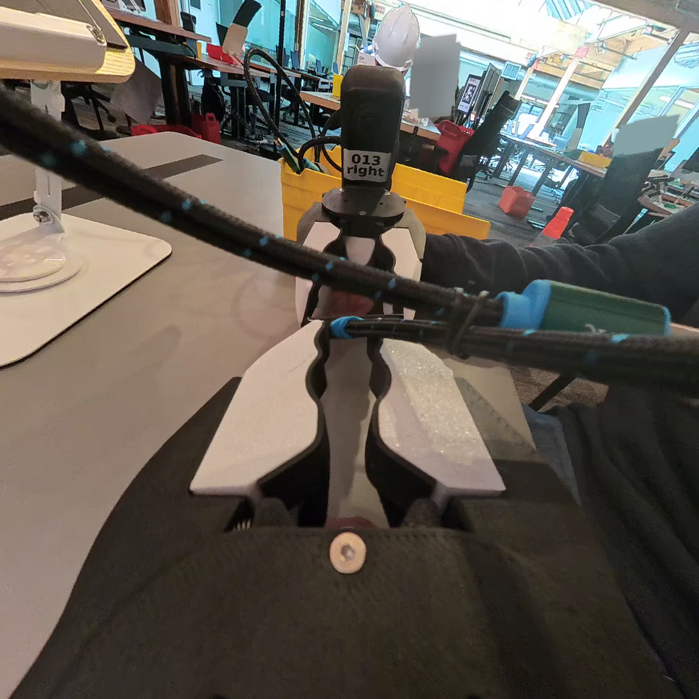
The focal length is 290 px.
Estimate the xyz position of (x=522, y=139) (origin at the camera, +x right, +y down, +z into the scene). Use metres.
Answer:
(2.630, -3.195, 4.465)

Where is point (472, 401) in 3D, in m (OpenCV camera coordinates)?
(0.035, 0.015, 0.084)

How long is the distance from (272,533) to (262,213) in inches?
20.88

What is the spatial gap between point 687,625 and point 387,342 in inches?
10.22

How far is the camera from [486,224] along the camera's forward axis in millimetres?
381

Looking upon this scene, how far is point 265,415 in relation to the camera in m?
0.080

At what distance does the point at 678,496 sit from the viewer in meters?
0.202

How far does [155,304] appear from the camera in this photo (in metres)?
0.284

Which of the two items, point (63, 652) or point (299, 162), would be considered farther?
point (299, 162)

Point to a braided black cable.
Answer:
[212,217]

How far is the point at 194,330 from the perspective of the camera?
271 mm

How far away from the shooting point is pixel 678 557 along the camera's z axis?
0.186m

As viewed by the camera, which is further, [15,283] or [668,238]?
[668,238]

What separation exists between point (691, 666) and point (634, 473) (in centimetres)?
10.7

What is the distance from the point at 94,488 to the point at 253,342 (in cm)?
14.9

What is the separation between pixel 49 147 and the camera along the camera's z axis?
0.045 metres

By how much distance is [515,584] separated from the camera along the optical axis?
0.149 ft

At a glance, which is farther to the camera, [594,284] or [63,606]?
[594,284]
